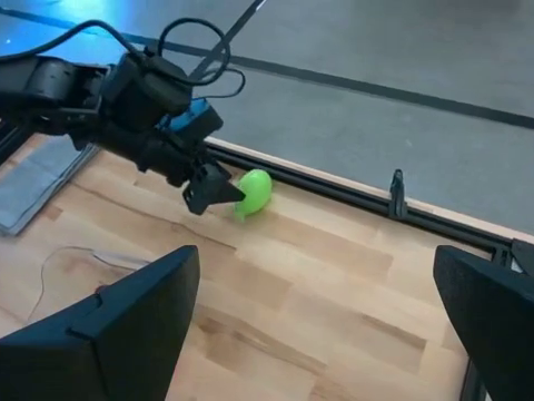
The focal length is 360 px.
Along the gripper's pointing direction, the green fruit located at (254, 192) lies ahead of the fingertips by 0.407 m.
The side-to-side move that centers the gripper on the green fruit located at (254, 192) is 0.068 m left.
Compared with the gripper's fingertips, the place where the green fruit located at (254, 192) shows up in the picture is higher.
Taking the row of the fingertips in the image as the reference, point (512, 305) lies below it.
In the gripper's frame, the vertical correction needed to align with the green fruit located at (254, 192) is 0.122 m down.
